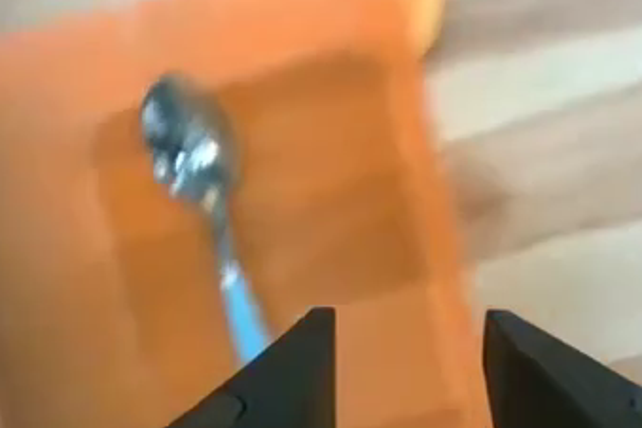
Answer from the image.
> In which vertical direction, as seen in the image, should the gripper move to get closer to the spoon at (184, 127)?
up
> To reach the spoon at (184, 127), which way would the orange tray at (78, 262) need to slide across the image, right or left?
right
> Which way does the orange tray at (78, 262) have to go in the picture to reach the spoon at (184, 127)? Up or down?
up
